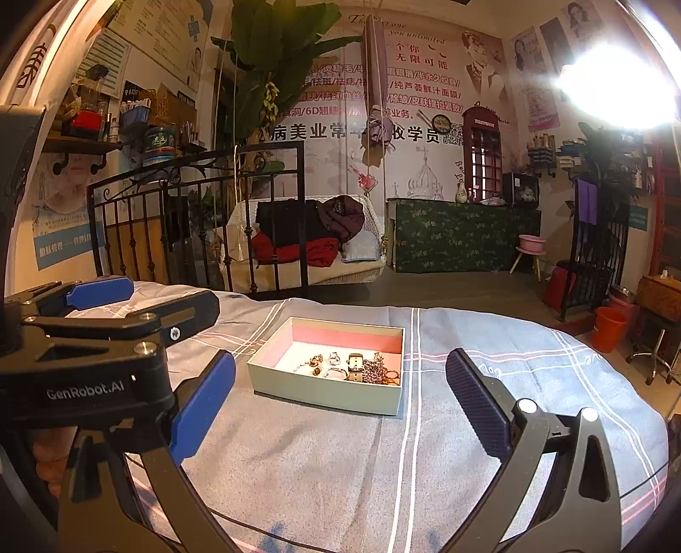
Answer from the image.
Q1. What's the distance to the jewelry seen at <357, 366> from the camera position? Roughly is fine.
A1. That's 0.38 meters.

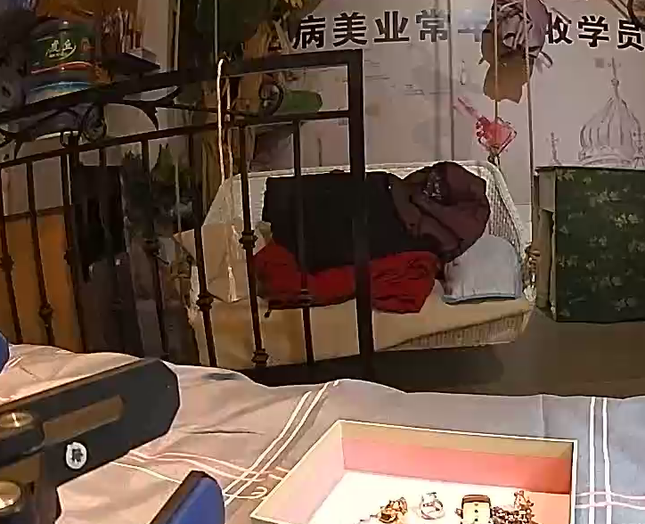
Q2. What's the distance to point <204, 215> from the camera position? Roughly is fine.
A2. That's 2.48 meters.

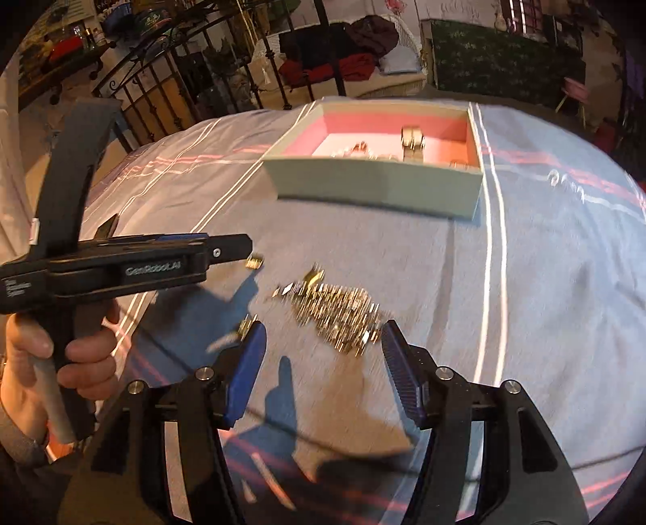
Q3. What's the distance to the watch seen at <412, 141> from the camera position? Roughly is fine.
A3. That's 0.18 meters.

